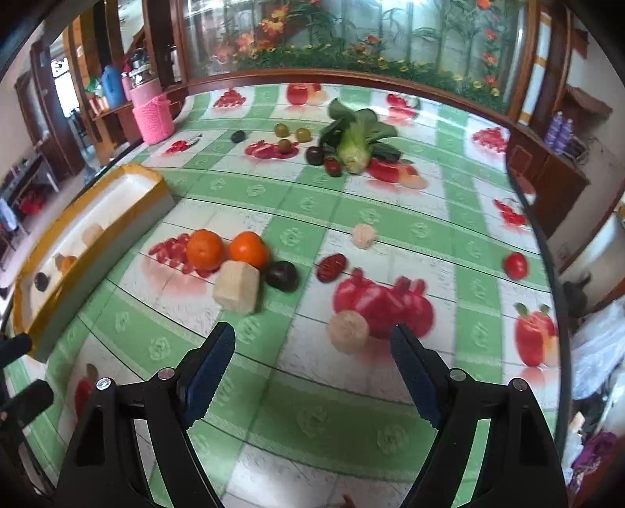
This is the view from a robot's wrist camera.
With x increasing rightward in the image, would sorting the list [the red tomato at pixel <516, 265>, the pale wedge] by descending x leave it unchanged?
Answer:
yes
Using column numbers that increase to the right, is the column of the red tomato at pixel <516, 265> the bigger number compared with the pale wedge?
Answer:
yes
